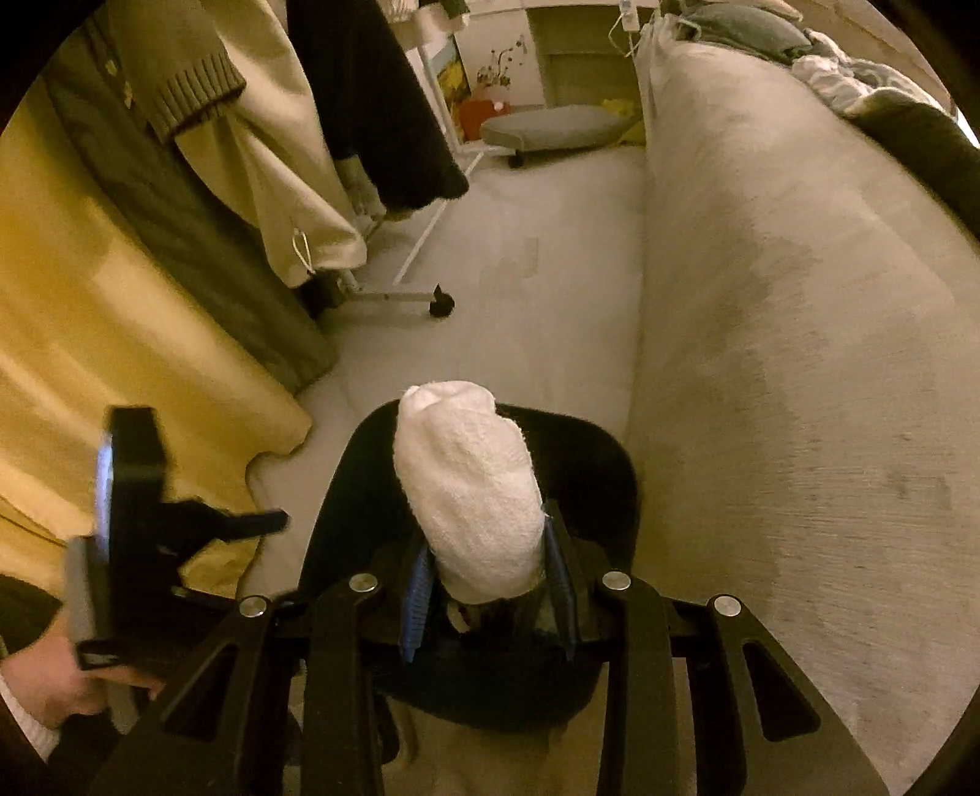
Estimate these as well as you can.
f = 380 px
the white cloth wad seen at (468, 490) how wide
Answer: roughly 3.6 cm
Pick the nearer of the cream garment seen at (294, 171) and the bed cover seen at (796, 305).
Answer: the bed cover
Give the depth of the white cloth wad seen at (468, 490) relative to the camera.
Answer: roughly 9.8 cm
